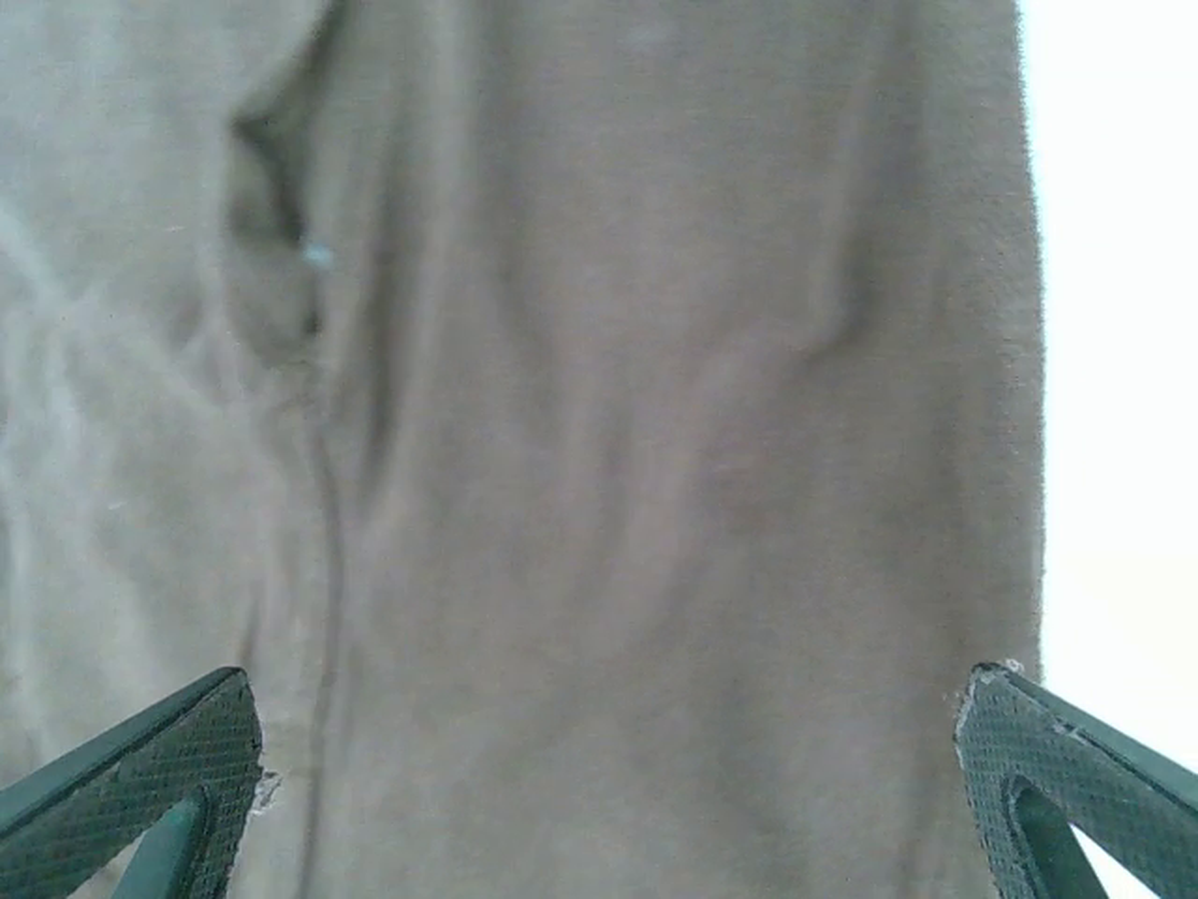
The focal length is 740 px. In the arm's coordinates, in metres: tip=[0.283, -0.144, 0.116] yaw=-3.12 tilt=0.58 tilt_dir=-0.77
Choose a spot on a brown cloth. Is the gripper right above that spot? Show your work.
Brown cloth: pixel (534, 379)
Where the gripper would land: (777, 555)
Offset right in the image ≈ -0.071 m
Offset up in the image ≈ 0.048 m
Image right, in the arm's axes = (cos(yaw), sin(yaw)) = (cos(-3.12), sin(-3.12)) = (-1.000, -0.022)
Image up, in the arm's axes = (-sin(yaw), cos(yaw)) = (0.022, -1.000)
Move = offset right × image right + offset up × image up = -0.071 × (-1.000, -0.022) + 0.048 × (0.022, -1.000) = (0.072, -0.046) m
New position = tip + move = (0.283, -0.144) + (0.072, -0.046) = (0.355, -0.190) m
Length of the move = √(0.072² + (-0.046)²) = 0.085 m
Lined up (within 0.02 m)? 0.085 ≥ 0.02, so no
